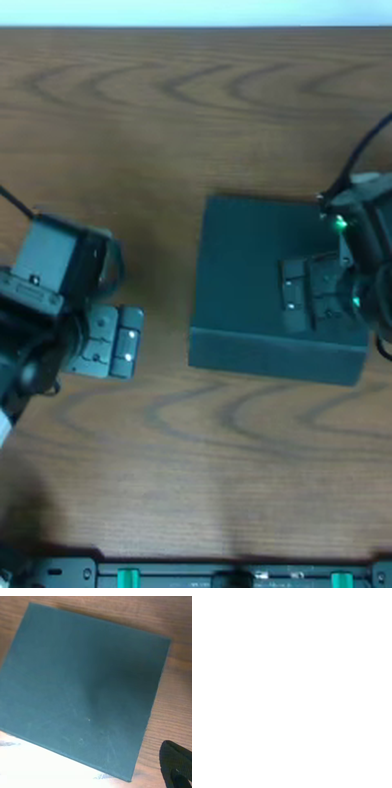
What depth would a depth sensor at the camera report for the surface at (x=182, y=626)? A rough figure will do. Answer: 32 cm
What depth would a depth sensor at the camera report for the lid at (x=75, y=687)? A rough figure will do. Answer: 22 cm
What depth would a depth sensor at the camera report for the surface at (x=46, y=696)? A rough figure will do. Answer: 22 cm
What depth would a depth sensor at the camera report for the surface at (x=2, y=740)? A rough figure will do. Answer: 30 cm
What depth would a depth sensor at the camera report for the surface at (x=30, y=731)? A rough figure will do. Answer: 21 cm
